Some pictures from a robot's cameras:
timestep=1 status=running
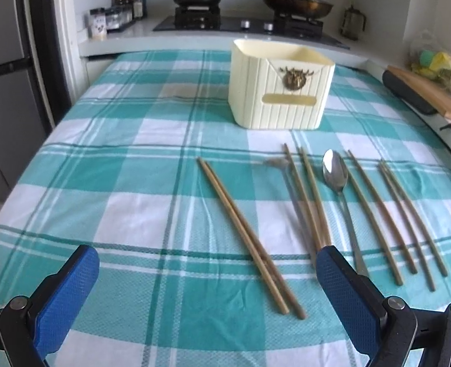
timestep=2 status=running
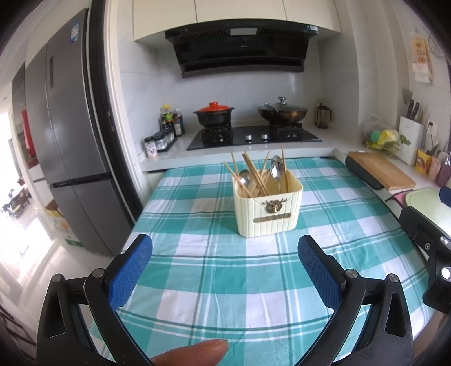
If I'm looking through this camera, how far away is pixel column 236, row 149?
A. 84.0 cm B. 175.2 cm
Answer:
A.
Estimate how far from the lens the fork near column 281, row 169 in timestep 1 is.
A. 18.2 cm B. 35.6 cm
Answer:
B.
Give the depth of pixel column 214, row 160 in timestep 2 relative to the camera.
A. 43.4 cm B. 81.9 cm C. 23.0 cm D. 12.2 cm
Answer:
B.
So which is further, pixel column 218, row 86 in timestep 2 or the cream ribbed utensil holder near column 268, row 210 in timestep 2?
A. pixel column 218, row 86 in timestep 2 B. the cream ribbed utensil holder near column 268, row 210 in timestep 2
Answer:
A.
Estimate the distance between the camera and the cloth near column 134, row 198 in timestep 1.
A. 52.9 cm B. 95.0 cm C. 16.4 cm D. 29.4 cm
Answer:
D.
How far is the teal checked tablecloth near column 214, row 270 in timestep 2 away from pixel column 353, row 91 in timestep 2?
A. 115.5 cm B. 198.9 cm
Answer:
A.
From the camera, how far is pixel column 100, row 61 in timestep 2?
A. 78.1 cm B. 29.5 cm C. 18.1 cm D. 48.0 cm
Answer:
D.
